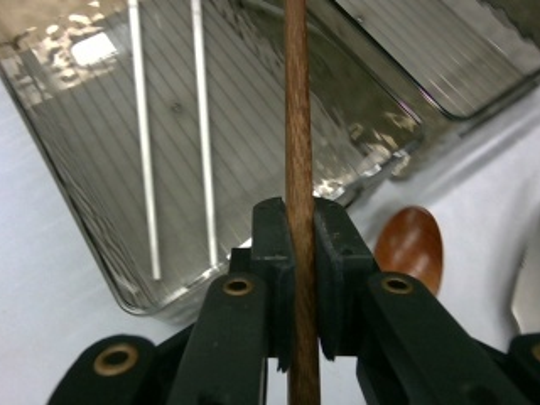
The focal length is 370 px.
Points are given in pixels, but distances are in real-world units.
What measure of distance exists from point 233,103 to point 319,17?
0.086 meters

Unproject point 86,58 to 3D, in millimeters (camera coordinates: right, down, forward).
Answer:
(-136, -108, 270)

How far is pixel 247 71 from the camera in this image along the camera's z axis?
0.272m

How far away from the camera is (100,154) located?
0.241 m

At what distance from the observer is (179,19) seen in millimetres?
287

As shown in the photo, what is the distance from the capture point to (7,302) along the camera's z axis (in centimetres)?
20.5

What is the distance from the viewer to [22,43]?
10.77 inches

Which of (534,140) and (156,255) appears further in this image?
(534,140)

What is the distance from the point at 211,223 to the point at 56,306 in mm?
100

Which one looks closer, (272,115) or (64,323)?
(64,323)

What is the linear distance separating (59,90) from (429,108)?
0.244 meters

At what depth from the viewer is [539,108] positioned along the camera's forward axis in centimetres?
27.6

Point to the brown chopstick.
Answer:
[296, 127]

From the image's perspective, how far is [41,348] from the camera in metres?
0.197

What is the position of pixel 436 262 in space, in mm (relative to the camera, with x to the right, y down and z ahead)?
(96, 35, 212)

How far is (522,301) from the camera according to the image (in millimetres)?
209

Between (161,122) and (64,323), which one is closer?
(64,323)
